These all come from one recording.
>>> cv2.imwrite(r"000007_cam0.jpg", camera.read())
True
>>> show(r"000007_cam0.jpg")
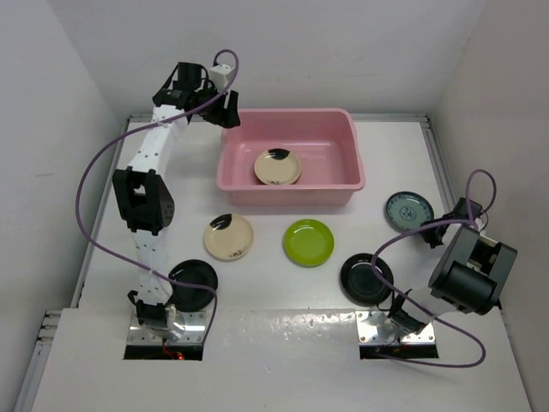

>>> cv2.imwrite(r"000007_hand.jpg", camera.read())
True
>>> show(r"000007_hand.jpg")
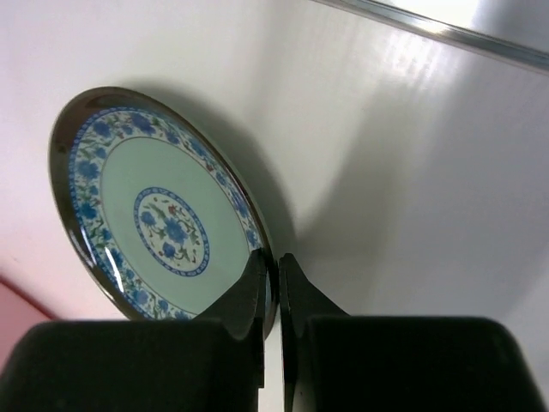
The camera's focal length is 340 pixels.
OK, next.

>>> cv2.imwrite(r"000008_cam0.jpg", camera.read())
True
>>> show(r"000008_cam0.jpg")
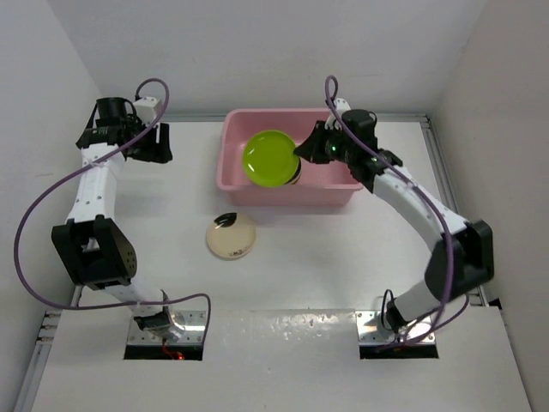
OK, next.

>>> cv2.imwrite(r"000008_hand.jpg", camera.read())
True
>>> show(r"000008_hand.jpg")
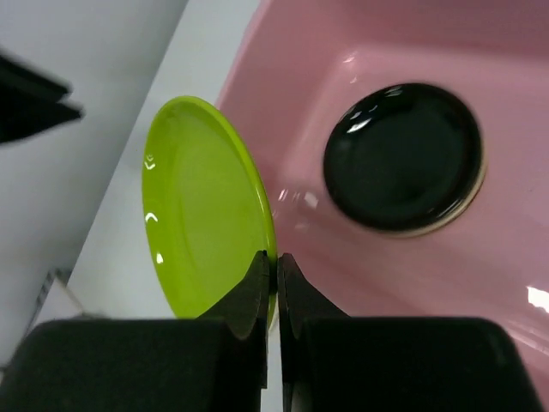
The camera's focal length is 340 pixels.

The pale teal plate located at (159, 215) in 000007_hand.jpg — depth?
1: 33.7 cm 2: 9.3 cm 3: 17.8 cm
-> 3: 17.8 cm
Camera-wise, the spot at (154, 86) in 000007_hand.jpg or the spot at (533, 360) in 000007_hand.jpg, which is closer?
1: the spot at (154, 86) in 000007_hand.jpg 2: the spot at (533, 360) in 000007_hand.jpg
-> 2: the spot at (533, 360) in 000007_hand.jpg
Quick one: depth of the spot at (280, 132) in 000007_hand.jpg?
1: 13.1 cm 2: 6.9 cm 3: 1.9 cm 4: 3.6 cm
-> 1: 13.1 cm
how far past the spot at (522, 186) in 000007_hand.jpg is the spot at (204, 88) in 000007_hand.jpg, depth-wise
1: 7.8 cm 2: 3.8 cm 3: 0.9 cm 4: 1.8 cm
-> 2: 3.8 cm
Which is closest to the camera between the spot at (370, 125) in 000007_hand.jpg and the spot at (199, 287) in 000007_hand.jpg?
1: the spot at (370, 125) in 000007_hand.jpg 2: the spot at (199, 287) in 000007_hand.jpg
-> 1: the spot at (370, 125) in 000007_hand.jpg
